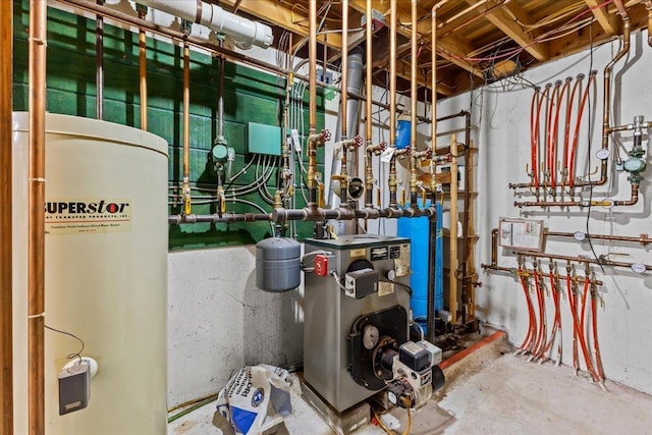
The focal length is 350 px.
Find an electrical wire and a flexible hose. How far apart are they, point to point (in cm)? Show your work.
Electrical wire: at (588, 154), depth ≈ 225.3 cm
Flexible hose: at (582, 340), depth ≈ 224.8 cm
Offset in the image plane ≈ 121.5 cm
Depth offset = 225.3 − 224.8 = 0.5 cm
Total distance = √(offset in the image plane² + depth offset²) = √(121.5² + 0.5²) = 121.5 cm
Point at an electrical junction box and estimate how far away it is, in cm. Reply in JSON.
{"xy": [74, 388], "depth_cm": 93.7}
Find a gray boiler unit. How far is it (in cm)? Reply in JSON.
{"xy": [356, 315], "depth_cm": 170.3}
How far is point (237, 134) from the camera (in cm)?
198.9
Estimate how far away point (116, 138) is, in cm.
101.0
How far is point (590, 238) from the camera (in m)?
2.219
